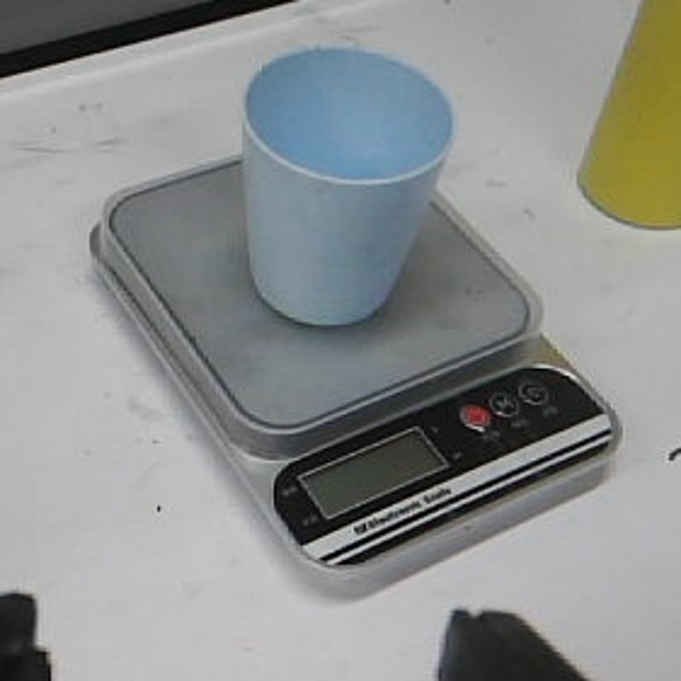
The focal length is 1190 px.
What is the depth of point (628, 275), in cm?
55.1
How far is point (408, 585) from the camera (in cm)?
43.2
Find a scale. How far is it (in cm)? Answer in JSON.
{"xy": [391, 439], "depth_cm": 44.6}
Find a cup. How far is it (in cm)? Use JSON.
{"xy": [347, 127], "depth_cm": 45.2}
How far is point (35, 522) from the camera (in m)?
0.438
